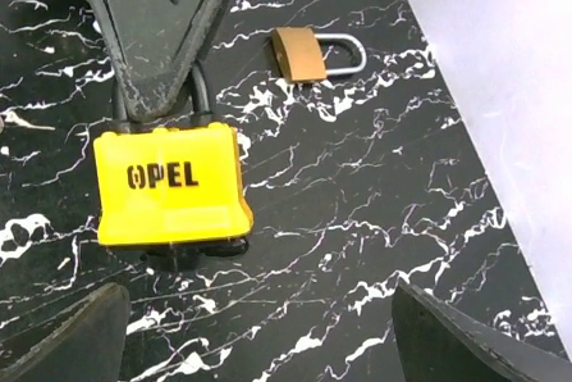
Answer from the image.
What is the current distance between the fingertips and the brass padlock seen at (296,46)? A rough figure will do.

16 in.

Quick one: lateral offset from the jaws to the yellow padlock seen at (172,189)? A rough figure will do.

1 in left.

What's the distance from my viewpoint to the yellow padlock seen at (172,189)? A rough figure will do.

6 in.

